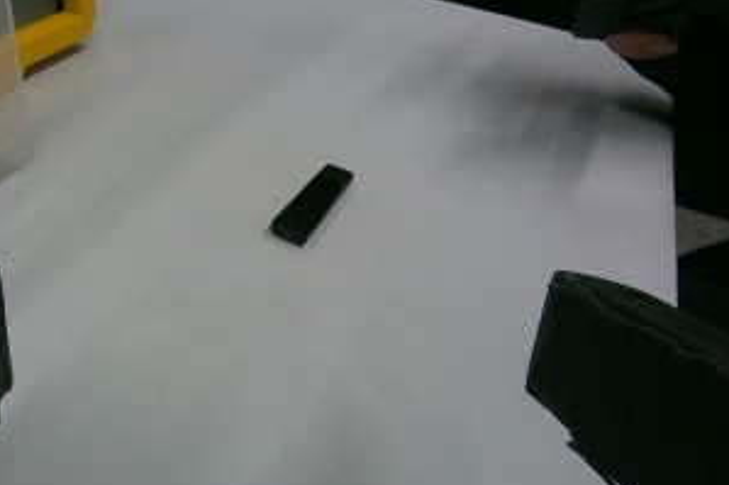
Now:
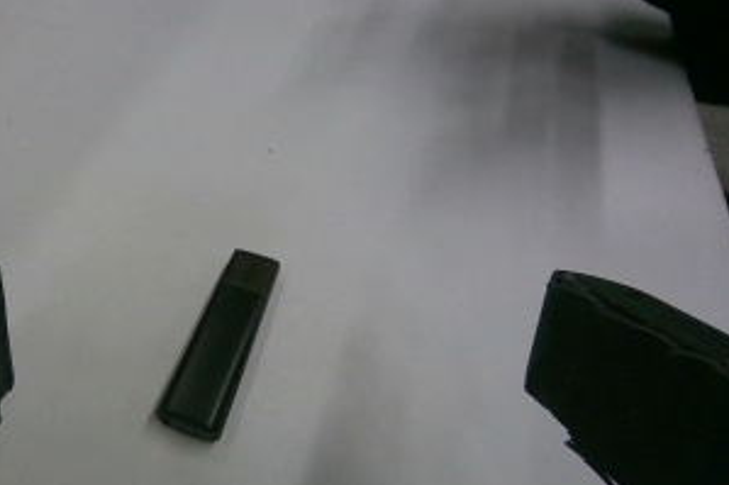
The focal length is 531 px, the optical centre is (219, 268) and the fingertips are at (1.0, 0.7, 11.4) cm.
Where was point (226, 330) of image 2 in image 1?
[315, 196]
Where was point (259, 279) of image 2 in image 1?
[340, 178]
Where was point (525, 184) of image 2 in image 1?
[525, 170]
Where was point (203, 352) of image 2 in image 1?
[300, 203]
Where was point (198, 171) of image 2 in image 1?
[307, 128]
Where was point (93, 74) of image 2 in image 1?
[246, 69]
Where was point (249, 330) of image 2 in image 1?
[330, 199]
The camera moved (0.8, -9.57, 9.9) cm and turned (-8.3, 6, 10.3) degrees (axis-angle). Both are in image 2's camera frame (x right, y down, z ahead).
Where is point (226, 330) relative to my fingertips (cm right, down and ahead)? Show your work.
Same point in image 1: (315, 196)
Lens distortion: small
Without the rotation = (315, 196) rotated by (8.3, -6, -10.3) degrees = (239, 106)
Disparity in y = 106 − 330 = -224 px
Pixels from centre = 106 − 268 = -162 px
Depth = (focal length × move down − pixels from centre × move ahead) ÷ disparity = (531 × (-9.57) − (-162) × 9.9) ÷ (-224) = (-5081.67 − (-1603.8)) ÷ (-224) = -3477.87 ÷ (-224) = 15.5 cm
Right of the camera = (x − centre x) × depth ÷ focal length = (226 − 219) × 15.5 ÷ 531 = 0.2 cm
Down from the camera = (y − centre y) × depth ÷ focal length = (330 − 268) × 15.5 ÷ 531 = 1.8 cm
Offset = (right, down, depth) − fingertips = (0.2, 1.8, 15.5) − (1.0, 0.7, 11.4) = (-0.8, 1.1, 4.1) cm
Between the fingers? no
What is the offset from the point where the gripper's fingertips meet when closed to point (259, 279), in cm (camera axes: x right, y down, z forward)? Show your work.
Same point in image 1: (340, 178)
Lens distortion: small
Without the rotation = (340, 178) rotated by (8.3, -6, -10.3) degrees = (261, 83)
Disparity in y = 83 − 279 = -196 px
Pixels from centre = 83 − 268 = -185 px
Depth = (focal length × move down − pixels from centre × move ahead) ÷ disparity = (531 × (-9.57) − (-185) × 9.9) ÷ (-196) = (-5081.67 − (-1831.5)) ÷ (-196) = -3250.17 ÷ (-196) = 16.6 cm
Right of the camera = (x − centre x) × depth ÷ focal length = (259 − 219) × 16.6 ÷ 531 = 1.3 cm
Down from the camera = (y − centre y) × depth ÷ focal length = (279 − 268) × 16.6 ÷ 531 = 0.3 cm
Offset = (right, down, depth) − fingertips = (1.3, 0.3, 16.6) − (1.0, 0.7, 11.4) = (0.3, -0.4, 5.2) cm
Between the fingers? no
